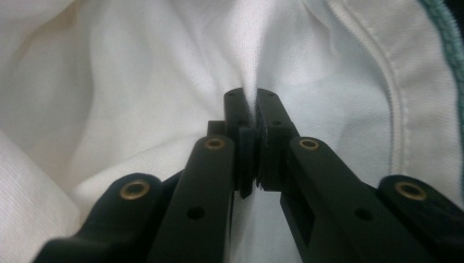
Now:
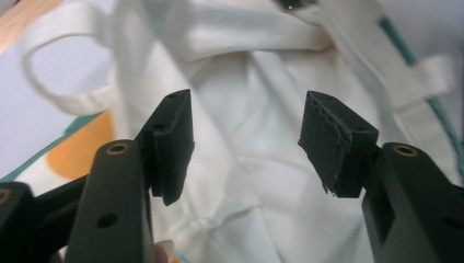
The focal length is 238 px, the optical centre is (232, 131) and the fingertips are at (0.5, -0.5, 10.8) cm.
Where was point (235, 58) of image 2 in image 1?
[60, 29]
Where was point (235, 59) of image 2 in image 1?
[59, 31]
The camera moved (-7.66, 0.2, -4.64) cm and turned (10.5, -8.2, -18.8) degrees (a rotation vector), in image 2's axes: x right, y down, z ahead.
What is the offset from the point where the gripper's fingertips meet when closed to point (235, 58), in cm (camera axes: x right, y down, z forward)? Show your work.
In image 1: (60, 29)
Lens distortion: small
Without the rotation = (60, 29) rotated by (-10.5, 8.2, 18.8) degrees = (145, 45)
Shift in x = 145 - 235 = -90 px
Pixels from centre = 145 - 232 = -87 px
Depth = (focal length · move right - pixels from centre · move ahead) / shift = (238 · (-7.66) - (-87) · (-4.64)) / (-90) = (-1823.08 - 403.68) / (-90) = -2226.76 / (-90) = 24.7 cm
Right of the camera = (x - centre x) · depth / focal length = (235 - 232) · 24.7 / 238 = 0.3 cm
Down from the camera = (y - centre y) · depth / focal length = (58 - 131) · 24.7 / 238 = -7.6 cm
Offset = (right, down, depth) - fingertips = (0.3, -7.6, 24.7) - (0.5, -0.5, 10.8) = (-0.2, -7.1, 13.9) cm
Between the fingers? no
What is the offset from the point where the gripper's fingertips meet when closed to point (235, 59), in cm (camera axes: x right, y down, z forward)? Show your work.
In image 1: (59, 31)
Lens distortion: small
Without the rotation = (59, 31) rotated by (-10.5, 8.2, 18.8) degrees = (144, 47)
Shift in x = 144 - 235 = -91 px
Pixels from centre = 144 - 232 = -88 px
Depth = (focal length · move right - pixels from centre · move ahead) / shift = (238 · (-7.66) - (-88) · (-4.64)) / (-91) = (-1823.08 - 408.32) / (-91) = -2231.4 / (-91) = 24.5 cm
Right of the camera = (x - centre x) · depth / focal length = (235 - 232) · 24.5 / 238 = 0.3 cm
Down from the camera = (y - centre y) · depth / focal length = (59 - 131) · 24.5 / 238 = -7.4 cm
Offset = (right, down, depth) - fingertips = (0.3, -7.4, 24.5) - (0.5, -0.5, 10.8) = (-0.2, -6.9, 13.7) cm
Between the fingers? no
